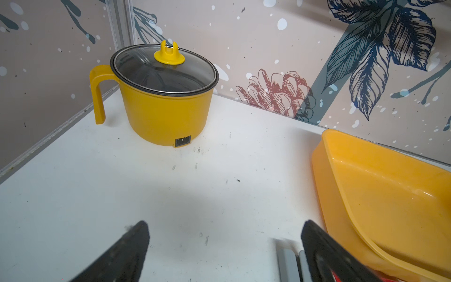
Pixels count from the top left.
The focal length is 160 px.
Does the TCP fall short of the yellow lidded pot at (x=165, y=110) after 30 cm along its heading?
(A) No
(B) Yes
(A) No

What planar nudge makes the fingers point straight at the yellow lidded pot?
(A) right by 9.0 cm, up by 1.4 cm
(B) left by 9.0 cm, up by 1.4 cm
(B) left by 9.0 cm, up by 1.4 cm

